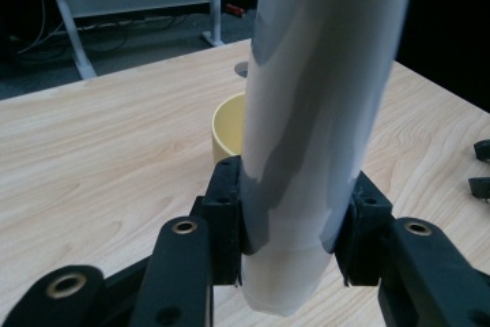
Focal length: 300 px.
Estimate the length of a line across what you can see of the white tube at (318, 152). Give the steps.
Physical span ≈ 2.7 cm
Endpoints: (244, 135), (361, 162)
Span in pixels = sqrt((361 - 244)^2 + (162 - 135)^2) = 120 px
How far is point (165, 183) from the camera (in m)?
0.298
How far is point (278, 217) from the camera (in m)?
0.073
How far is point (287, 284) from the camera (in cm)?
8.8
